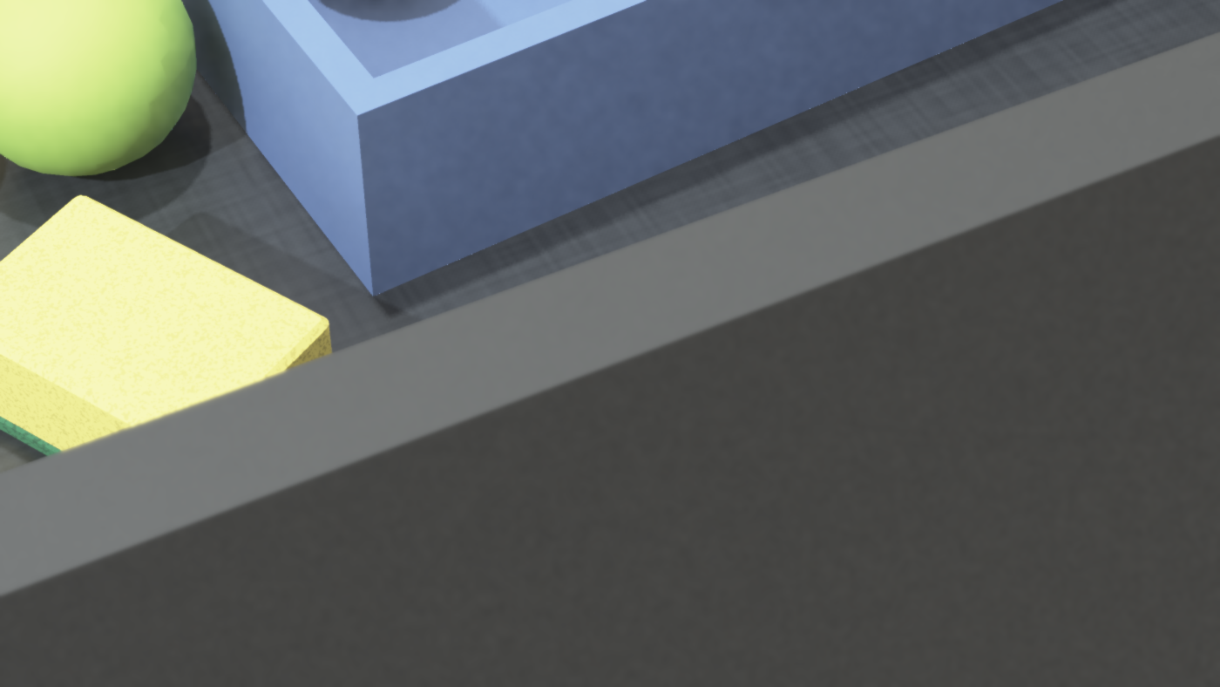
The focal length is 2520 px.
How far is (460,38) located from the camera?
0.856 m

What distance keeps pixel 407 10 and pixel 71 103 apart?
0.143 metres

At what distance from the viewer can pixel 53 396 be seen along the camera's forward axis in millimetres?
705

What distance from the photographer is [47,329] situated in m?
0.711

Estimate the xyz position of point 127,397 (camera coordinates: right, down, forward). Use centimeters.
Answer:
(-13.3, 1.5, 69.4)

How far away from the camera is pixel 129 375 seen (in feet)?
2.296

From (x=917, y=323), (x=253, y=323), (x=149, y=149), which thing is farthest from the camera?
(x=149, y=149)

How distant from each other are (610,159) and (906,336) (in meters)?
0.416

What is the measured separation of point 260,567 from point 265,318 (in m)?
0.369

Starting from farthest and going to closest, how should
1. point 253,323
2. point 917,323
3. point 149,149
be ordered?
point 149,149, point 253,323, point 917,323

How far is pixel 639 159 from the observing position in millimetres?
806

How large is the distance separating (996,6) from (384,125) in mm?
240

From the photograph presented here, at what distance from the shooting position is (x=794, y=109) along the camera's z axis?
2.735ft

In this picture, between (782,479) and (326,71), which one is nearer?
(782,479)

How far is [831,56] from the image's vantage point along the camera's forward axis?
82.6 centimetres

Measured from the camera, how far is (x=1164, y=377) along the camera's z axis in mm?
434

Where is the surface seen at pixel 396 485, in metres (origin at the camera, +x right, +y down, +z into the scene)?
(-0.030, 0.020, 0.353)

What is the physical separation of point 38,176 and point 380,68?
11.9cm

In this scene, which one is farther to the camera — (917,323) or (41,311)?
(41,311)

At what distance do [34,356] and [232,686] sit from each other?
35.7 cm

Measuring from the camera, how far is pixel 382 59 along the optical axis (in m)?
0.848

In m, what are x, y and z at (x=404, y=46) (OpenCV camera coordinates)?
(-0.069, -0.100, 0.853)

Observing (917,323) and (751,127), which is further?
(751,127)
